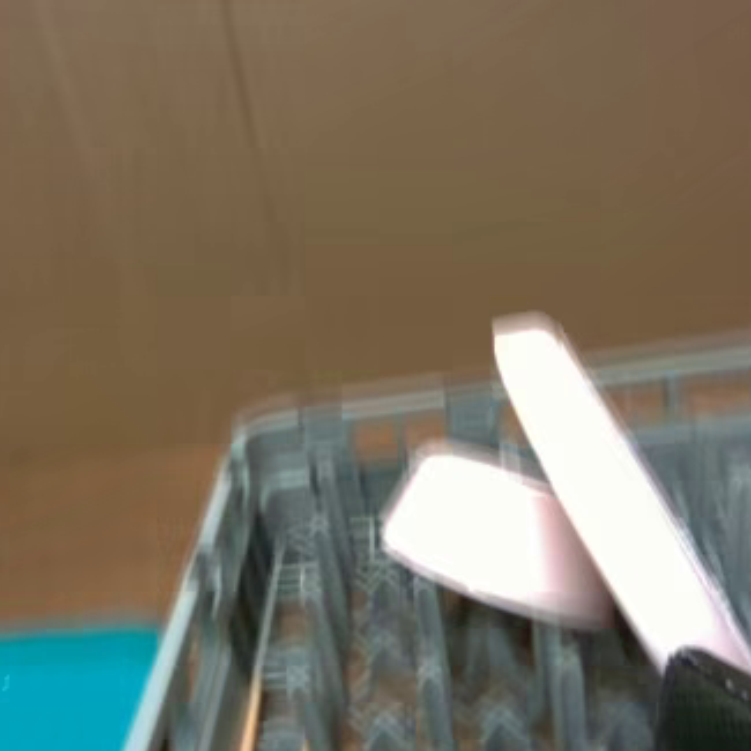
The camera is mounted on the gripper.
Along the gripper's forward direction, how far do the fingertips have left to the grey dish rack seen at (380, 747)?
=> approx. 181 mm
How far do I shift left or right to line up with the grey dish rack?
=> right 37 mm
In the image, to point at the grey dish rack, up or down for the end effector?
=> down
